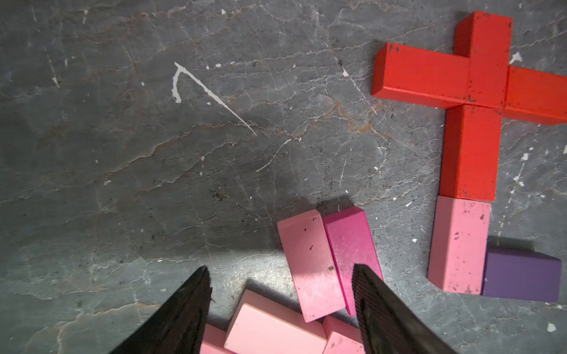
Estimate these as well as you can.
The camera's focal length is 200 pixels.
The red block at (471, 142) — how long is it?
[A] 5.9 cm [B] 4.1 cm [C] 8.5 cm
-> [A] 5.9 cm
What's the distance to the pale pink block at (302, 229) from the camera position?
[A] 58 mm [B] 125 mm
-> [B] 125 mm
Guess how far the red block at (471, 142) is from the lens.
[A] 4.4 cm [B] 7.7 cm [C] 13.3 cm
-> [C] 13.3 cm
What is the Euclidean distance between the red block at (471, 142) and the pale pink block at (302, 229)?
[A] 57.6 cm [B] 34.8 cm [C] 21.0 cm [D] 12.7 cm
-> [D] 12.7 cm
